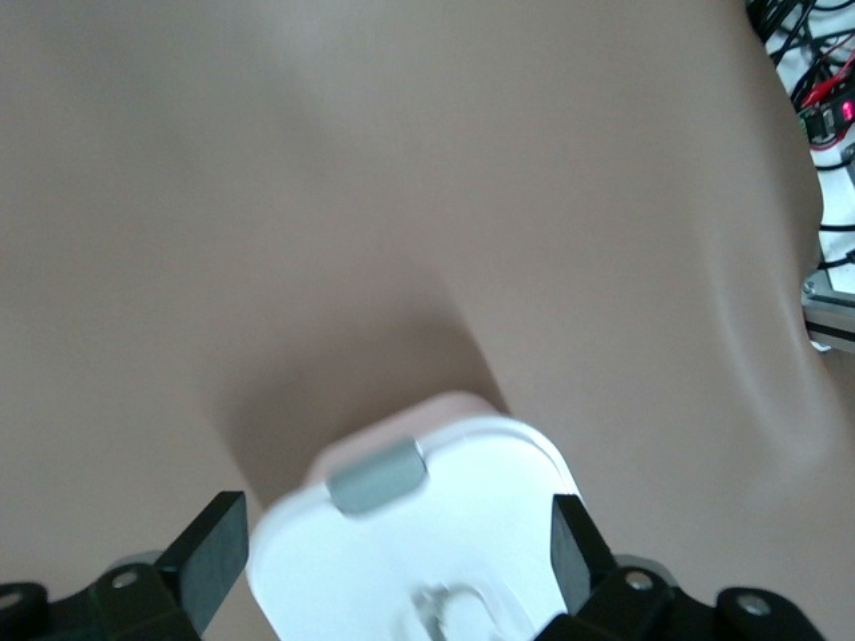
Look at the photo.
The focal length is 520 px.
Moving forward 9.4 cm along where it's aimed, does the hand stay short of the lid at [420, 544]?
Yes.
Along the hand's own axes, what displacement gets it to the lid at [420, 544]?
Right: 0.2 cm, then down: 10.2 cm, then forward: 17.9 cm.
